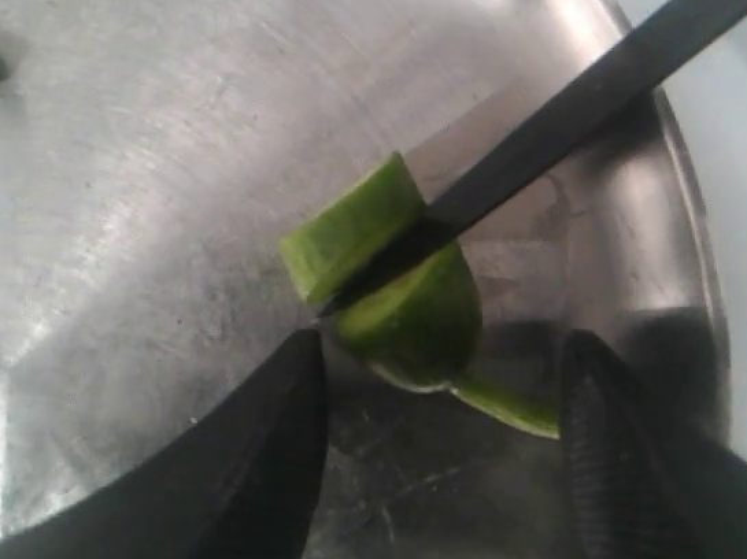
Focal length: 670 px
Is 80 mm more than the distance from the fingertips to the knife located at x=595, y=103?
Yes.
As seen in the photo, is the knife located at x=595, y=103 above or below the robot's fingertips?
Above.
